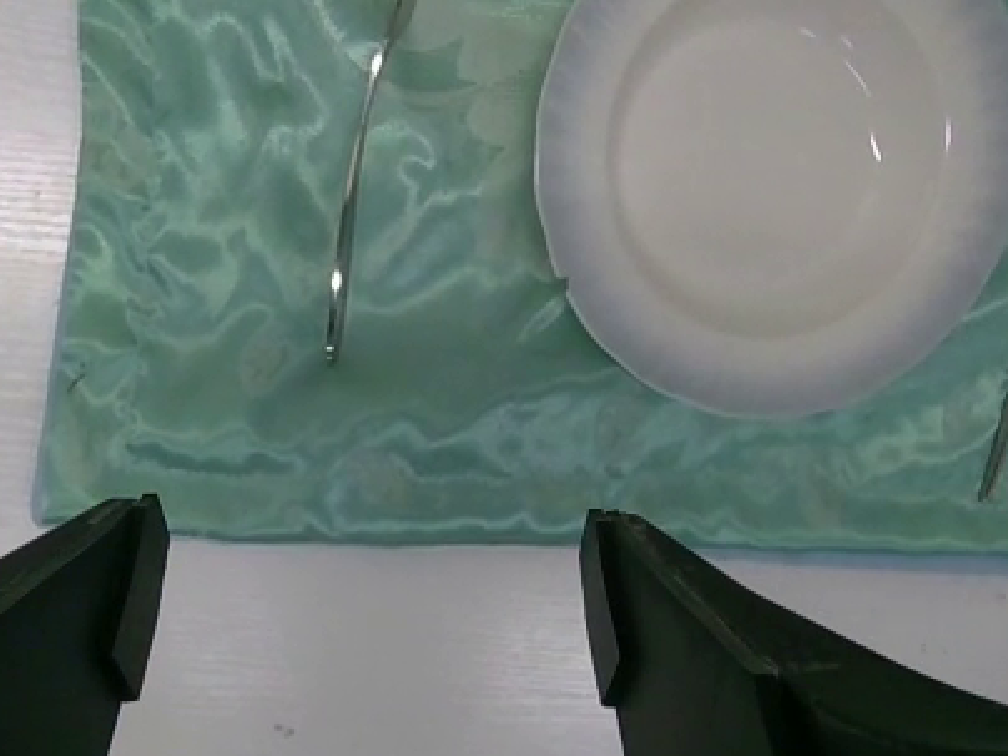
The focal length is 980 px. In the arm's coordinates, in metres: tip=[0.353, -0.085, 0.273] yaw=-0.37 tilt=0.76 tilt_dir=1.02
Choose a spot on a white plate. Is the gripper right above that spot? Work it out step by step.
White plate: at (782, 153)
Spot straight below the gripper: (286, 373)
Gap right in the image ≈ 0.205 m
Gap up in the image ≈ 0.091 m
Image right, in the arm's axes = (cos(yaw), sin(yaw)) = (cos(-0.37), sin(-0.37)) = (0.932, -0.362)
Image up, in the arm's axes = (-sin(yaw), cos(yaw)) = (0.362, 0.932)
Move = gap right × image right + gap up × image up = 0.205 × (0.932, -0.362) + 0.091 × (0.362, 0.932) = (0.224, 0.011) m
New position = tip + move = (0.353, -0.085) + (0.224, 0.011) = (0.577, -0.074) m
Distance to move = √(0.224² + 0.011²) = 0.224 m
Lined up (within 0.02 m)? 0.224 ≥ 0.02, so no
